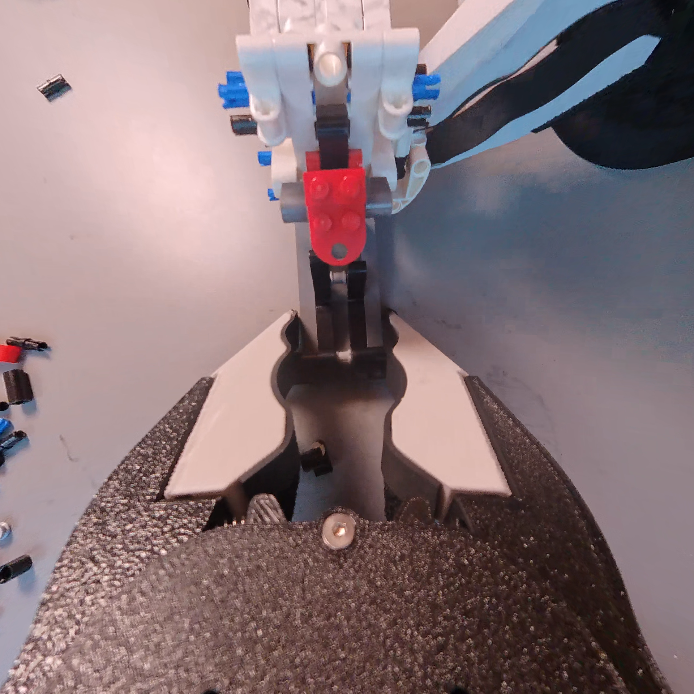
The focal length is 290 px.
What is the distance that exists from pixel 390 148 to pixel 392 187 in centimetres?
1.1

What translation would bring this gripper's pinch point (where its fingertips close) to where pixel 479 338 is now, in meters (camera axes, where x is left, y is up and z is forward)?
(-0.070, -0.010, 0.001)

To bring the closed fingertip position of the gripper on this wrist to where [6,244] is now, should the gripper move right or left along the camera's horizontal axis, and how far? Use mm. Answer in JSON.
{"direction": "left", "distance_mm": 185}

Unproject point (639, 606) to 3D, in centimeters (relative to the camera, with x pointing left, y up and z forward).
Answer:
(-13.1, -11.6, 13.1)

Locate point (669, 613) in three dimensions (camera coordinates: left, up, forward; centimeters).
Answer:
(-14.4, -11.9, 13.0)

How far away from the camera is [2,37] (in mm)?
182

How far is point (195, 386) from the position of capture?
0.091 m

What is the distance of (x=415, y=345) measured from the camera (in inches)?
4.34

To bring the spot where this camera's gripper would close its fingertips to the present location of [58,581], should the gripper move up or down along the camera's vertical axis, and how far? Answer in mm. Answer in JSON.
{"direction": "down", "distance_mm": 55}

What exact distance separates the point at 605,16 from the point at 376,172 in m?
0.097

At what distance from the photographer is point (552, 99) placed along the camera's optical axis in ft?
0.375

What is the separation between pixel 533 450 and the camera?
0.234 ft

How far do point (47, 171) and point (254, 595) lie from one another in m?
0.242

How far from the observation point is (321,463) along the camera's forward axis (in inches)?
5.31

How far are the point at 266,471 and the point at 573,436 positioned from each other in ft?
0.501

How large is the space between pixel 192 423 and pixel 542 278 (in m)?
0.179

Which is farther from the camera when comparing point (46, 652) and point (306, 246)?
point (306, 246)

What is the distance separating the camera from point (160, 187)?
0.545 feet

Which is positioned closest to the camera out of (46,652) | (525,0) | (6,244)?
(46,652)

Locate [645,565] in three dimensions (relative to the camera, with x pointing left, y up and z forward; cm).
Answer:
(-13.7, -10.0, 13.4)

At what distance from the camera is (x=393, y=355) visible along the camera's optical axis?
0.346 feet

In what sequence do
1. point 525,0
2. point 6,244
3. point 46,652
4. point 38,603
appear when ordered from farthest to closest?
1. point 6,244
2. point 38,603
3. point 525,0
4. point 46,652

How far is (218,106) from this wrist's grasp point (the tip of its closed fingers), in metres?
0.155

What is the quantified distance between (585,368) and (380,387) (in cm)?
10.7

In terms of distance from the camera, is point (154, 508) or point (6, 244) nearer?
point (154, 508)

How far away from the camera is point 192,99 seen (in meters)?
0.177

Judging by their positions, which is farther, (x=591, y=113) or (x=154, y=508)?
(x=591, y=113)
